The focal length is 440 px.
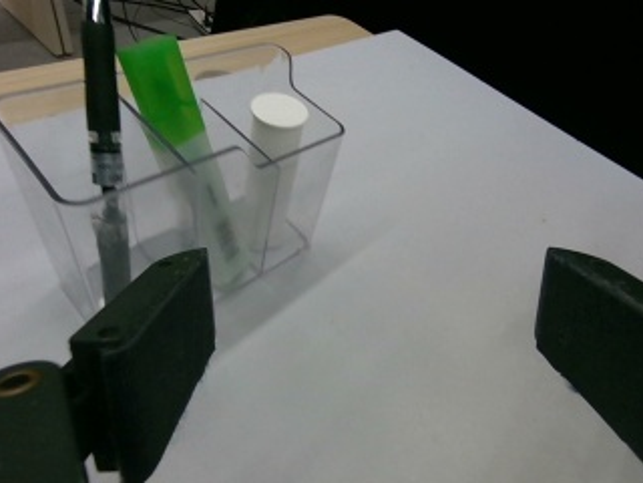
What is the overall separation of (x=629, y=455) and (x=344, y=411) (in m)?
0.156

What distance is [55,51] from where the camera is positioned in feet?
4.964

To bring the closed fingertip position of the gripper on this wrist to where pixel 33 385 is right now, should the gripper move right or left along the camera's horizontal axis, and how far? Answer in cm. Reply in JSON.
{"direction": "left", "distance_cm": 5.4}

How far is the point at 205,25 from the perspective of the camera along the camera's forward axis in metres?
1.869

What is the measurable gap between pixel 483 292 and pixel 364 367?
0.333 feet

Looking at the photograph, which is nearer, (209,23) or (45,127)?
(45,127)

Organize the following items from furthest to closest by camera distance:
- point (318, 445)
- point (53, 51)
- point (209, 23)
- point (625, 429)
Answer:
point (209, 23) > point (53, 51) > point (318, 445) > point (625, 429)

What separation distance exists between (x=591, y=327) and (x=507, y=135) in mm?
384

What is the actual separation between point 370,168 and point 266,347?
0.175 metres

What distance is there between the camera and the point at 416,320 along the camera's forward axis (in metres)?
0.253

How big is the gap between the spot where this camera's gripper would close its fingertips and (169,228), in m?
0.090

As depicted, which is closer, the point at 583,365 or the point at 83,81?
the point at 583,365

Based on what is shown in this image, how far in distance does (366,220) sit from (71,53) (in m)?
1.647

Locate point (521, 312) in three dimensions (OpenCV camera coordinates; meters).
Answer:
(0.128, 0.046, 0.272)

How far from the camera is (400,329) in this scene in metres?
0.247

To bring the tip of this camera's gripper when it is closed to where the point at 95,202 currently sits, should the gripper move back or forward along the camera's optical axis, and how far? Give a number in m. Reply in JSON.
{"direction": "forward", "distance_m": 0.020}

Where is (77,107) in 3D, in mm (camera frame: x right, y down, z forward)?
(-94, -52, 173)

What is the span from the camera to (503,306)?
0.273 meters

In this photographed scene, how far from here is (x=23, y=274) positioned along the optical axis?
0.737 feet

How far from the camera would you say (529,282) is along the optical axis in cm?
29.2

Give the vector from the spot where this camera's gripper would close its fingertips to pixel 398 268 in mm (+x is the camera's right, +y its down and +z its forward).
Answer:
(35, 10, 164)

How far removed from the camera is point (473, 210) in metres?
0.332

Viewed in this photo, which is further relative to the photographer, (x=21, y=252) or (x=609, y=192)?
(x=609, y=192)

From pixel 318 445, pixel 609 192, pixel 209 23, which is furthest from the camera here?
pixel 209 23

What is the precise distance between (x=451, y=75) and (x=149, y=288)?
1.569ft

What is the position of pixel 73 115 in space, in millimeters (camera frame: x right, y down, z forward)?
(-96, -49, 173)

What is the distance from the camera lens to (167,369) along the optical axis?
7.6 centimetres
